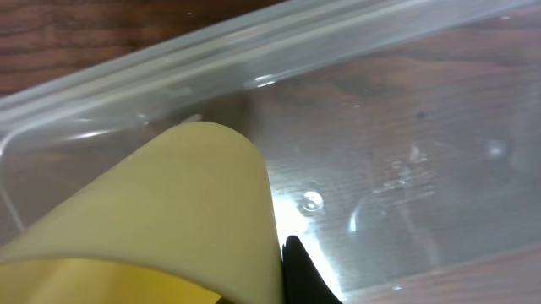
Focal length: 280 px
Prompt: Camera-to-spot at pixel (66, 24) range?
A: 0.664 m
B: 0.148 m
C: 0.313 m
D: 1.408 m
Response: B

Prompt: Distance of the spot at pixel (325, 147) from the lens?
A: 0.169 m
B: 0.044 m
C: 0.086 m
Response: A

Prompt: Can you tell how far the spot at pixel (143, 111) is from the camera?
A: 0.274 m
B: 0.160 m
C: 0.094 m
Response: B

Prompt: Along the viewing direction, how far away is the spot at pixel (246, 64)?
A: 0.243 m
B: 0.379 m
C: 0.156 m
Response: C

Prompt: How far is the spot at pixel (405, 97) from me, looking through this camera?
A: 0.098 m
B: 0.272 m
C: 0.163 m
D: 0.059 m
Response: C

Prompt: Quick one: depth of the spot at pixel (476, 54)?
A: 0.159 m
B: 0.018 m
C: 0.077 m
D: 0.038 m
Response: A

